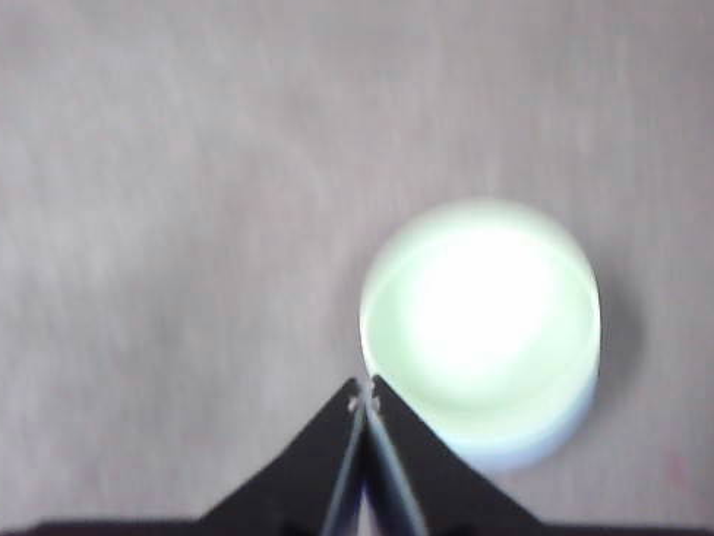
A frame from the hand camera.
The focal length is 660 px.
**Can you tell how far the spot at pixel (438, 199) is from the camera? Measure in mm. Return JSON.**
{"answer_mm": 537}

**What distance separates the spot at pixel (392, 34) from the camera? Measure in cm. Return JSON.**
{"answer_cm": 67.1}

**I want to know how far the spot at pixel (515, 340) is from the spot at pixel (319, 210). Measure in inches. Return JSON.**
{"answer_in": 8.5}

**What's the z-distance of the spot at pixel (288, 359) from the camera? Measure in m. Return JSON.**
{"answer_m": 0.483}

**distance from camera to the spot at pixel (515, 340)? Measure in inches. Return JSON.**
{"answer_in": 16.4}

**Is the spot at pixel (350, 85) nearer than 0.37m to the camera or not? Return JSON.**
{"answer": false}

